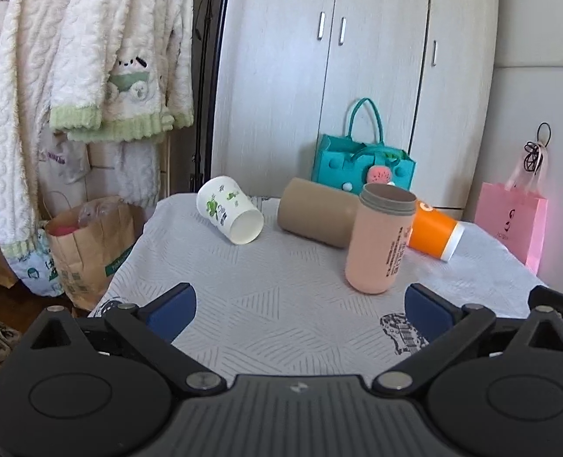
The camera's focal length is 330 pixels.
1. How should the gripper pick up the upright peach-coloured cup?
Close the fingers gently around its sides and lift it straight up so it isn't crushed or tipped.
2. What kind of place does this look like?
A room in a home
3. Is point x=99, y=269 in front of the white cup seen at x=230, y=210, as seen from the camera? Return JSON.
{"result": false}
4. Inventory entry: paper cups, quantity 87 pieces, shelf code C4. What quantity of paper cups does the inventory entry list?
The entry lists 87 pieces.
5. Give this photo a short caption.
Cups and bags before a gripper
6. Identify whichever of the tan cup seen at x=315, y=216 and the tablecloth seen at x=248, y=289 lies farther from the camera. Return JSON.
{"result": "tan cup"}
